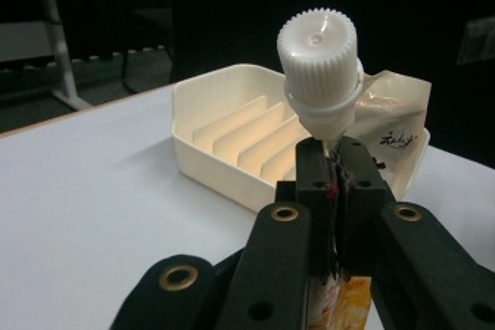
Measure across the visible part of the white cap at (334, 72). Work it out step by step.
Actual size ≈ 2.0 cm
Edge pixels: (286, 81), (361, 68)
Apparent size = √((361 − 286)² + (81 − 68)²) = 76 px
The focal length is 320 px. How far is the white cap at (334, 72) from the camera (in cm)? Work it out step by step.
Depth = focal length × actual size / apparent size = 320 × 2.0 / 76 = 8.4 cm
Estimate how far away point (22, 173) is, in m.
0.302
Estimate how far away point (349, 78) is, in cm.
8.3
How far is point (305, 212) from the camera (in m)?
0.072
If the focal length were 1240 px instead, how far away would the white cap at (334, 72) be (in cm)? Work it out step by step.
Depth = focal length × actual size / apparent size = 1240 × 2.0 / 76 = 32.6 cm
